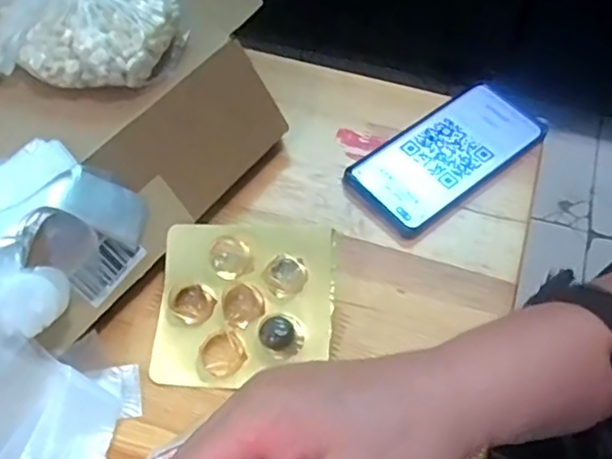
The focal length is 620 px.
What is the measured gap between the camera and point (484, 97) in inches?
20.82

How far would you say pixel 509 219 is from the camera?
1.565 feet

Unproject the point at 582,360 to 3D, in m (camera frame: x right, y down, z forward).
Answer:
(0.118, 0.056, 0.267)

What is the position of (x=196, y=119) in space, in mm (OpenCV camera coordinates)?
(-81, -82, 462)

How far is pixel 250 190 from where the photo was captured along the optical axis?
500 mm

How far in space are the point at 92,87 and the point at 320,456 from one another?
30.9 cm

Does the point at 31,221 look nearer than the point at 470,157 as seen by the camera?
Yes

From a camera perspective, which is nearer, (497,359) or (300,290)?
(497,359)

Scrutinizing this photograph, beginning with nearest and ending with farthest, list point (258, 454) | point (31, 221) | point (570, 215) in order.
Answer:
point (258, 454) < point (31, 221) < point (570, 215)

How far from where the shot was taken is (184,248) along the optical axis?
0.431 m

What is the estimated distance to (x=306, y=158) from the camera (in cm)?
51.5

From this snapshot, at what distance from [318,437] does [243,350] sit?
180 mm

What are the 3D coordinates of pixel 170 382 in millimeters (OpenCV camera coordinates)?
(-88, 100, 406)

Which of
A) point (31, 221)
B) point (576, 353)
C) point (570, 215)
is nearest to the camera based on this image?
point (576, 353)

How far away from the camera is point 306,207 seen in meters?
0.488

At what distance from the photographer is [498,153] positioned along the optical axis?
49.8 centimetres

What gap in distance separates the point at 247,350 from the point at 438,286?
0.466 ft

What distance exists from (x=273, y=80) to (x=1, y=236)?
10.86 inches

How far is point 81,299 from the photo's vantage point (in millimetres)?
401

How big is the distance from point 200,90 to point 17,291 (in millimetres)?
193

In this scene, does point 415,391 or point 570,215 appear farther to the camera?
point 570,215

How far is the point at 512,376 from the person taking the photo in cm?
26.3
